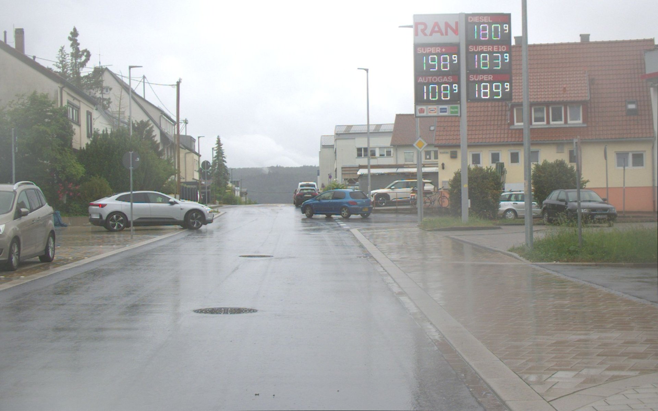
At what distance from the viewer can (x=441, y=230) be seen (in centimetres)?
3806

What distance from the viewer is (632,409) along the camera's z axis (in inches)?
314

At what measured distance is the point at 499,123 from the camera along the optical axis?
2582 inches

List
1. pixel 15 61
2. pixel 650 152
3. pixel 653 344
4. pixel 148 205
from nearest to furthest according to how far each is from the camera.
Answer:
pixel 653 344 → pixel 148 205 → pixel 15 61 → pixel 650 152

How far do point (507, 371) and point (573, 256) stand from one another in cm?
1346

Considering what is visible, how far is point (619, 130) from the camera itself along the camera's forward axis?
6375cm

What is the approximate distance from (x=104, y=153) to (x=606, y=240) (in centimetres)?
4049

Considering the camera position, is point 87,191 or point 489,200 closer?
point 489,200

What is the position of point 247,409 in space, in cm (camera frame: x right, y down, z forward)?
(-56, 147, 831)

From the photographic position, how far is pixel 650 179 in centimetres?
6336

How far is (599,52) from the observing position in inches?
2655

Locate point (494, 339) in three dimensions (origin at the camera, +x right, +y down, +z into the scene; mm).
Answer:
(1714, 1400, 12003)

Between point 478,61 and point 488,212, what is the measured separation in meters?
8.02

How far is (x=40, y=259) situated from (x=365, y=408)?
695 inches

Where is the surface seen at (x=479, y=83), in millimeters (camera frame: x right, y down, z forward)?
(5333, -4091, 41105)

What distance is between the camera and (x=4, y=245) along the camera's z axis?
2118cm

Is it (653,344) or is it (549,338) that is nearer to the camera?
(653,344)

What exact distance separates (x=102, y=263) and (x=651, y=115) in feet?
153

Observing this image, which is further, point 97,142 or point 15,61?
point 97,142

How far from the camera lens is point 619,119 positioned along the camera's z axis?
64305 millimetres

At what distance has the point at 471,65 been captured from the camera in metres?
41.1

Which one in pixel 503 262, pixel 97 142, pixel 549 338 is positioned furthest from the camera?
pixel 97 142

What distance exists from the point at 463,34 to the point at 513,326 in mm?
29367
